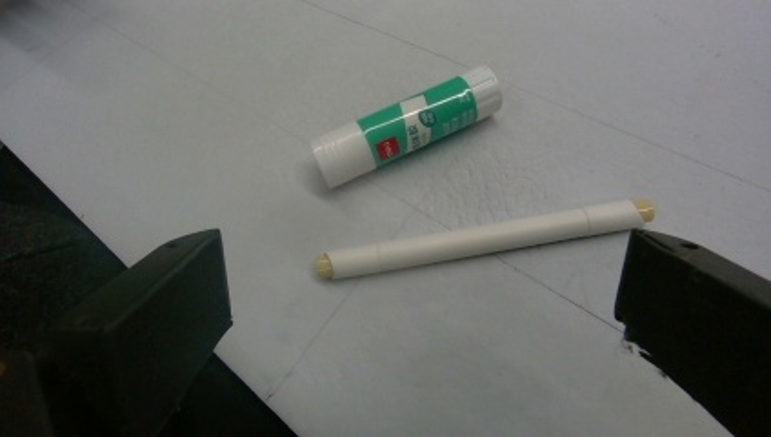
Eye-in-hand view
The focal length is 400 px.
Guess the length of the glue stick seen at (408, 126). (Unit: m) My estimate is 0.096m.
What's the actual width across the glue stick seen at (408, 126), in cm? Something like 2.4cm.
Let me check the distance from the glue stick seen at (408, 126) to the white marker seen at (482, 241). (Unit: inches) Roughly 2.5in in a straight line.
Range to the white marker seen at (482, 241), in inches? Estimated at 6.8in.
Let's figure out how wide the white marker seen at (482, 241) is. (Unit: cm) About 1.3cm, judging by the image.
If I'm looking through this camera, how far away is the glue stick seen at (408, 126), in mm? The depth is 190mm.
